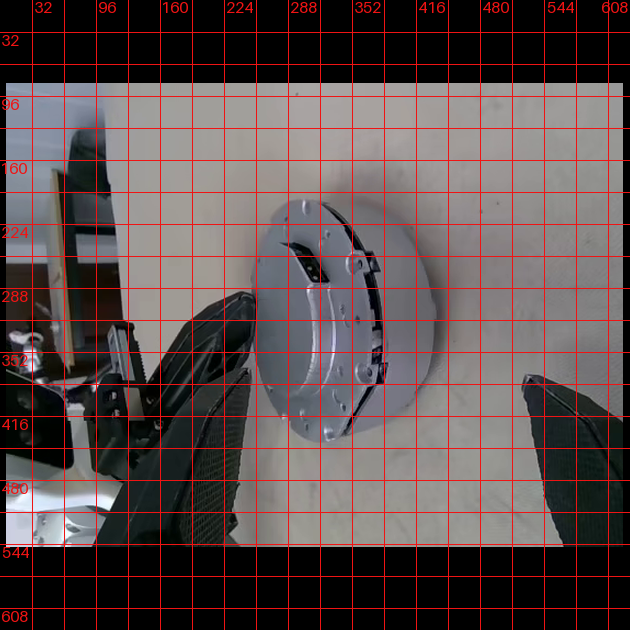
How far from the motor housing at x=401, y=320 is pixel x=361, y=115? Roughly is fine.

roughly 10 centimetres

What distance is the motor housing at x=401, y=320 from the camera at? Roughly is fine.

Estimated at 13 centimetres.

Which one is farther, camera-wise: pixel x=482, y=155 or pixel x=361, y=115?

The farther one is pixel x=361, y=115.

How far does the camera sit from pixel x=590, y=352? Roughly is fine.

11 centimetres.

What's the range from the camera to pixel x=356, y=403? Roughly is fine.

14 centimetres from the camera.

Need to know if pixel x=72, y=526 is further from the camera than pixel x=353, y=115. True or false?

true

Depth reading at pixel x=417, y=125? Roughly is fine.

About 15 centimetres.

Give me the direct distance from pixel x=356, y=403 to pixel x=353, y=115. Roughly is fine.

My estimate is 12 centimetres.

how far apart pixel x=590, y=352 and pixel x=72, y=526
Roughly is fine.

About 24 centimetres, straight-line.

